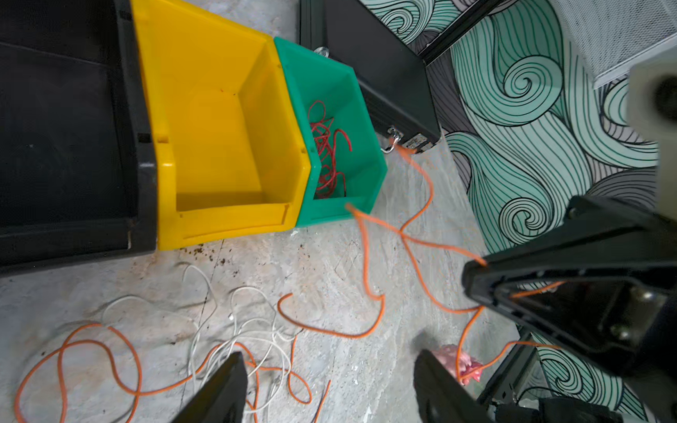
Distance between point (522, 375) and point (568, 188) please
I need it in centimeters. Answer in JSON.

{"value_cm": 38.5}

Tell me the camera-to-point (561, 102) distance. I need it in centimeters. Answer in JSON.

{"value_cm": 59.4}

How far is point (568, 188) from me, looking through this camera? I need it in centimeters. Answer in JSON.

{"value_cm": 59.3}

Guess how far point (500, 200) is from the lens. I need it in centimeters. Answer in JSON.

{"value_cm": 68.5}

